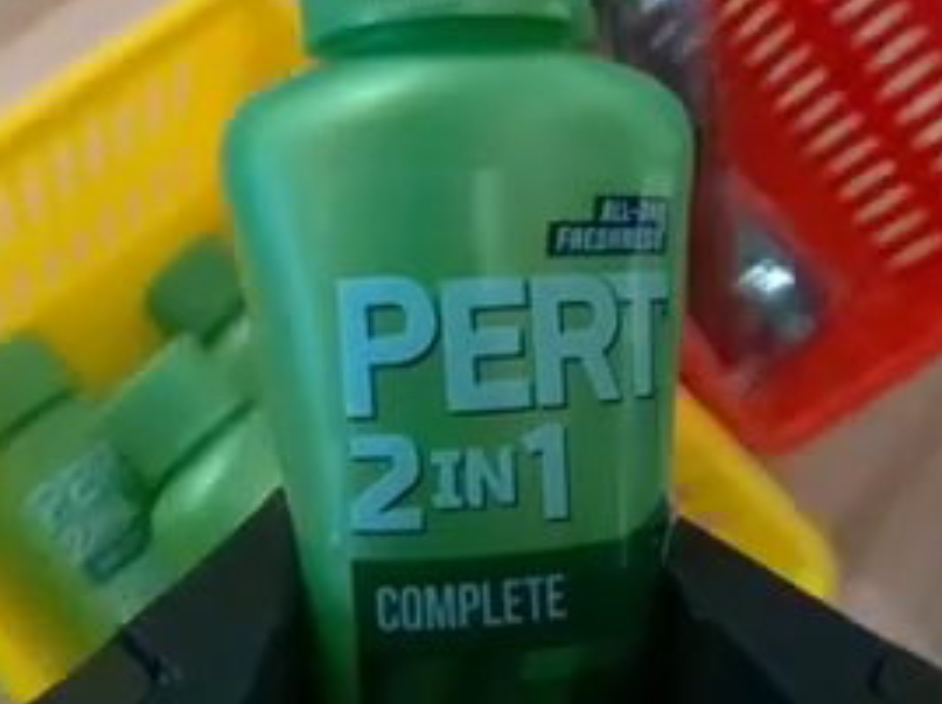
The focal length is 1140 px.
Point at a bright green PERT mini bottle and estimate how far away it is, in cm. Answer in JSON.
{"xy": [460, 166], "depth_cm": 7.8}
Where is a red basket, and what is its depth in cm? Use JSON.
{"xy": [894, 141], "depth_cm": 33.0}
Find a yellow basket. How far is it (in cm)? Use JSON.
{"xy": [22, 236], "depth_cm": 23.3}
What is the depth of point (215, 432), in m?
0.218
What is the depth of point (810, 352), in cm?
29.4
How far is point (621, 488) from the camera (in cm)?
8.1
